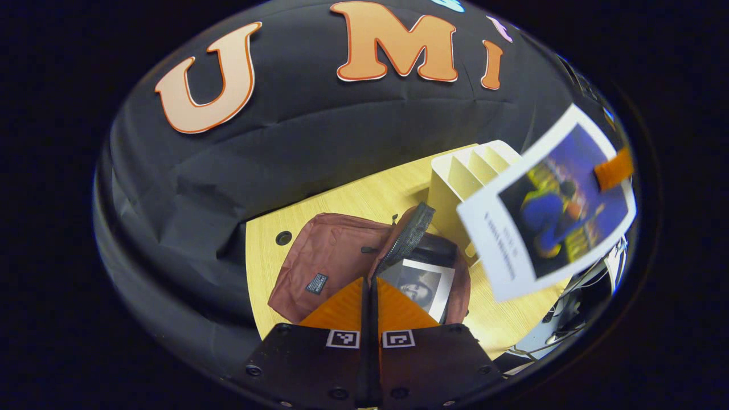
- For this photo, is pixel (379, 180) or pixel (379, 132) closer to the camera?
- pixel (379, 132)
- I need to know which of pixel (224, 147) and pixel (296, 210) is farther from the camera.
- pixel (296, 210)
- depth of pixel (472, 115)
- approximately 56.9 centimeters
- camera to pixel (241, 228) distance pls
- approximately 57.1 centimeters
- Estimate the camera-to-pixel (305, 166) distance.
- approximately 50.8 centimeters
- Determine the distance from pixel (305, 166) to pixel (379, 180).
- approximately 28.4 centimeters
